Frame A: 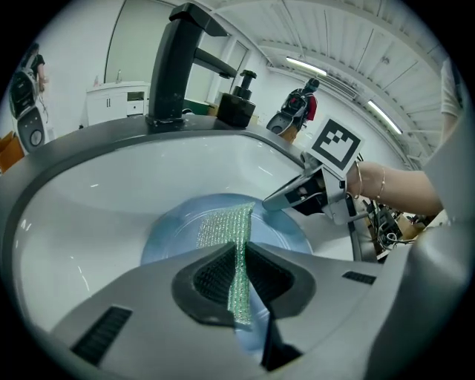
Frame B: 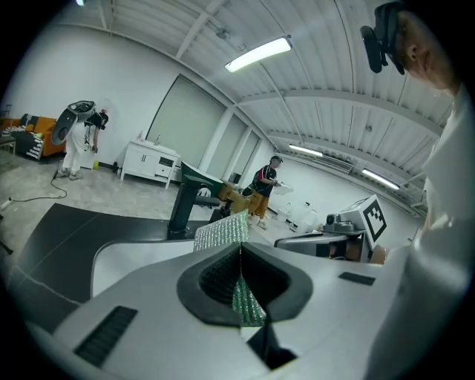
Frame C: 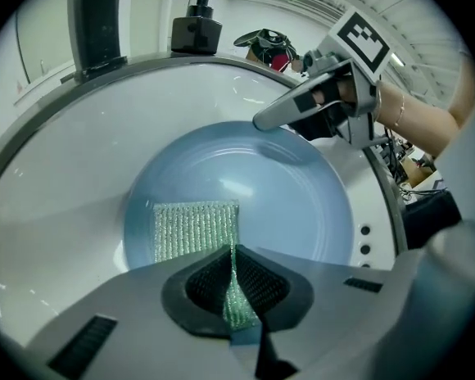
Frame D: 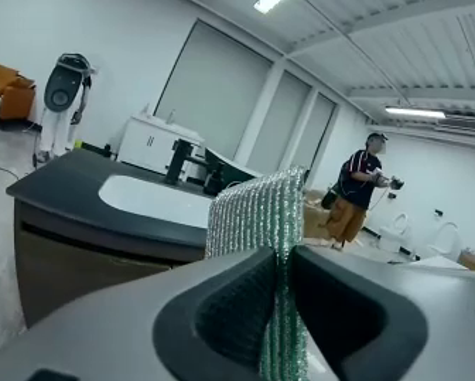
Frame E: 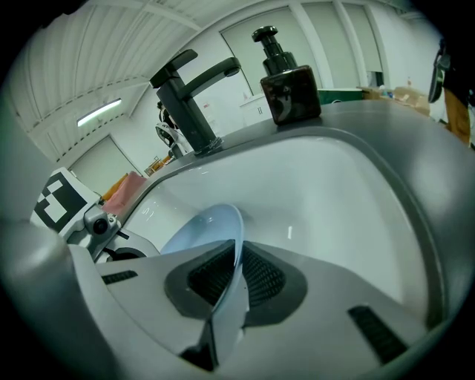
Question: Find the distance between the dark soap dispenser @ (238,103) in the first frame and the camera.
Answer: About 21.7 centimeters

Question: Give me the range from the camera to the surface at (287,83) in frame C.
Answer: About 18.0 centimeters

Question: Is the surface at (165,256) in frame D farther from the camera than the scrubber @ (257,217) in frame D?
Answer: Yes

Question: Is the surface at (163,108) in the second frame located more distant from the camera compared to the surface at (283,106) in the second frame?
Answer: No

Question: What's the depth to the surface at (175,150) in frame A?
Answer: About 14.8 centimeters

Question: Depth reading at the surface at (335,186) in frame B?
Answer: About 329.2 centimeters

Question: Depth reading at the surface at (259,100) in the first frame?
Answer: About 327.6 centimeters

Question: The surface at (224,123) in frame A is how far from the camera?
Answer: About 24.7 centimeters

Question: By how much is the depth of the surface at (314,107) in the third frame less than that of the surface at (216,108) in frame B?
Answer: 254.6 centimeters

